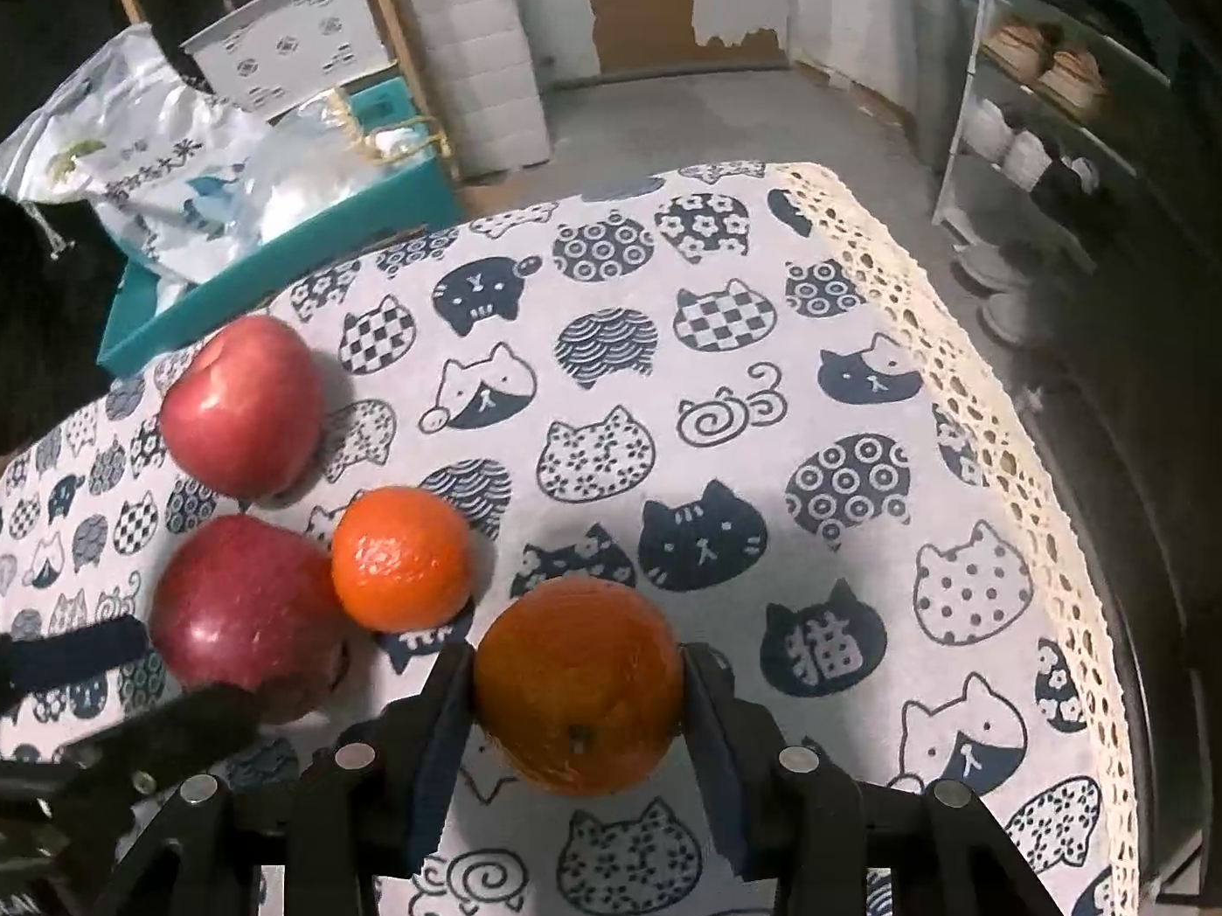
Q: If a ripple spread out evenly in all directions from the camera, which object would it pass second, the small orange seen at (403, 558) or the large orange seen at (580, 683)? Answer in JSON.
A: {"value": "the small orange"}
Q: Which direction, left or right, would a camera pan that heads away from the teal box seen at (283, 254)? Answer in JSON.
A: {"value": "right"}
